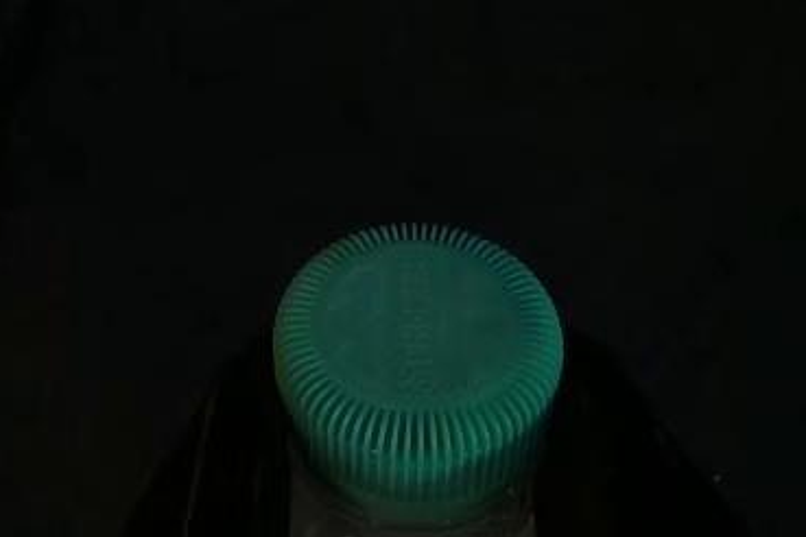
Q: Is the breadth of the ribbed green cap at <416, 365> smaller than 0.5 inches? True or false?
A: False.
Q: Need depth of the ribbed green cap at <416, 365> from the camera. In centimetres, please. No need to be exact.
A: 8
